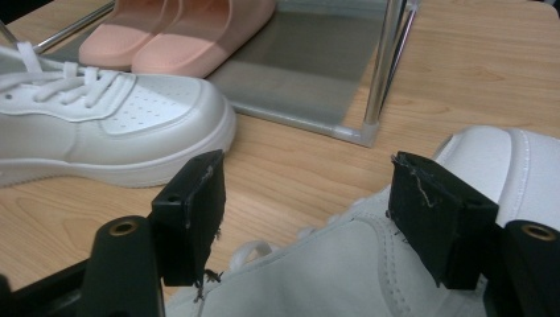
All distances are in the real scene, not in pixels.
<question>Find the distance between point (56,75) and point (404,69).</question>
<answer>321 millimetres.</answer>
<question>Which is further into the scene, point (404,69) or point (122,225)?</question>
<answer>Point (404,69).</answer>
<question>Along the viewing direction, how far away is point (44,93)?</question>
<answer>203 millimetres.</answer>
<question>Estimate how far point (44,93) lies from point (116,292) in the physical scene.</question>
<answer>219 millimetres.</answer>
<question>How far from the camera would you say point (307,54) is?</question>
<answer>335 millimetres.</answer>
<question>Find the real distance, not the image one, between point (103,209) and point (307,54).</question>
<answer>260 millimetres.</answer>
